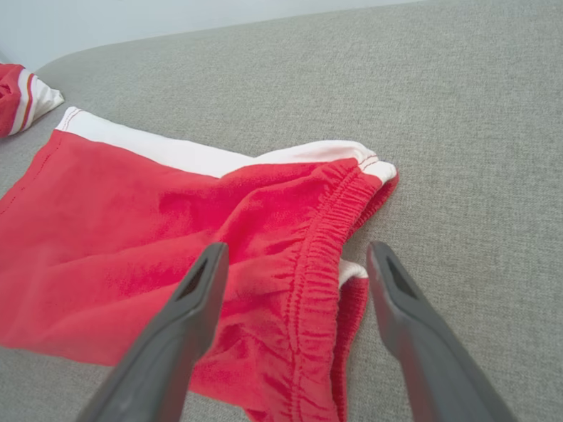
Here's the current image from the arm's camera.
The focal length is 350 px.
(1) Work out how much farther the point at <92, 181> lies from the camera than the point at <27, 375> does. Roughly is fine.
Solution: around 0.04 meters
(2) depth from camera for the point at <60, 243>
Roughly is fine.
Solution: around 0.23 meters
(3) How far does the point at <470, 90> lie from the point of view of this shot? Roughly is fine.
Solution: around 0.20 meters
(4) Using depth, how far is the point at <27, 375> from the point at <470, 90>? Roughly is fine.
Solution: around 0.30 meters
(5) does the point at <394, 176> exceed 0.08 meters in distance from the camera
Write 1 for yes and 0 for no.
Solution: 1
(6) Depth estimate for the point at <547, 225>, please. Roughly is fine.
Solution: around 0.14 meters
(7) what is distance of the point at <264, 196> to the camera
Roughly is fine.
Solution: around 0.16 meters
